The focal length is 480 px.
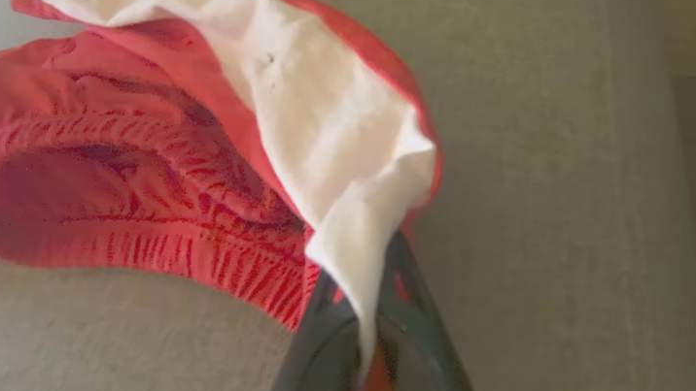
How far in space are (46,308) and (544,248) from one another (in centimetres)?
17.8

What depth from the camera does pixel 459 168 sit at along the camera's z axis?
15.9cm

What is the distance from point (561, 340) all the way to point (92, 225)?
6.18 inches

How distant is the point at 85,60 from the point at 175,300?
97 millimetres

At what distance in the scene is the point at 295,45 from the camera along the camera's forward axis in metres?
0.128

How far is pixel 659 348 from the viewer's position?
0.408ft

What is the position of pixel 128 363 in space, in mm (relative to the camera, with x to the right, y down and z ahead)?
(-71, 55, 161)

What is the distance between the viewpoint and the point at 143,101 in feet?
0.555

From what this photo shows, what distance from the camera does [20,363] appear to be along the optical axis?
175mm

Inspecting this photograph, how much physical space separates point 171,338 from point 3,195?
0.079 m

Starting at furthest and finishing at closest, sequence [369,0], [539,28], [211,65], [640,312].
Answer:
1. [369,0]
2. [539,28]
3. [211,65]
4. [640,312]

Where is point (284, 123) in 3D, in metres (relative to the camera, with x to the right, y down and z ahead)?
(-0.016, -0.018, 0.121)

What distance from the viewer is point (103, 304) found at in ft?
0.573

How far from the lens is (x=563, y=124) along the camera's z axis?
159mm

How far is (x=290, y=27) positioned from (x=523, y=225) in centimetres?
9.1

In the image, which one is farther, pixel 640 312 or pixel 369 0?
pixel 369 0

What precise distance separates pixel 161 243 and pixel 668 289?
0.157 metres

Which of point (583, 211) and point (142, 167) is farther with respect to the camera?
point (142, 167)

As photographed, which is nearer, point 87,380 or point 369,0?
point 87,380

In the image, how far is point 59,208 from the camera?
0.573 ft

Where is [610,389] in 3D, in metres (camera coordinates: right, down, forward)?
(0.067, 0.050, 0.122)

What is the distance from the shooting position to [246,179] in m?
0.158

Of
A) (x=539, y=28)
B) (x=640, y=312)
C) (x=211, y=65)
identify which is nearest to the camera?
(x=640, y=312)
